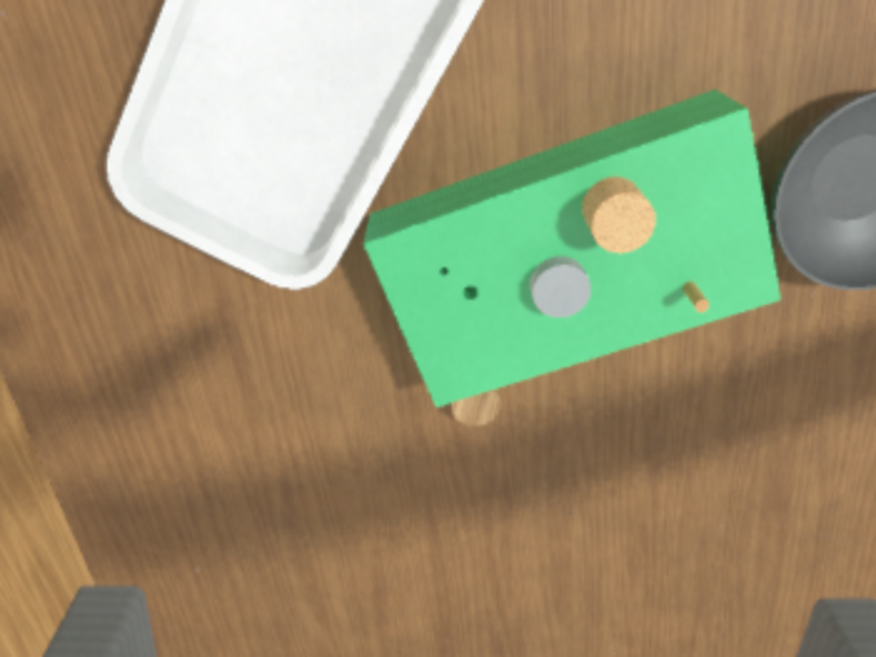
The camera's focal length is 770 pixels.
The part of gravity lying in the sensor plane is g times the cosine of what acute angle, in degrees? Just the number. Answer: 62
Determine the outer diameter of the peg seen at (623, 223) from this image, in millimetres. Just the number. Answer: 30
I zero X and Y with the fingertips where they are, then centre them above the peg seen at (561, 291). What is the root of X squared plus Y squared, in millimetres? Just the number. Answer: 95
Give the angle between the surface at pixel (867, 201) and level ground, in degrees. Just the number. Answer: 1
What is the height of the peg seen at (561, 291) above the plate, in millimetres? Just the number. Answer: 12
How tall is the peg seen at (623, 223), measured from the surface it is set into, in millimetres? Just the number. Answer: 26
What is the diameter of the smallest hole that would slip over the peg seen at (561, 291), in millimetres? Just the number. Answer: 30
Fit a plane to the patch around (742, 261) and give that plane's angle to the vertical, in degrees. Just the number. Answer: 90
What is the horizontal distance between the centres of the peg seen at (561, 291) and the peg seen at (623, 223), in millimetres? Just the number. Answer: 48
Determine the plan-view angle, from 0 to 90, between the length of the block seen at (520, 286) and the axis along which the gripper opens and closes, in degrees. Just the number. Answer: 22
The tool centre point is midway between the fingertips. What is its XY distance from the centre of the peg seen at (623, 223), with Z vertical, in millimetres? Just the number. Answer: 89
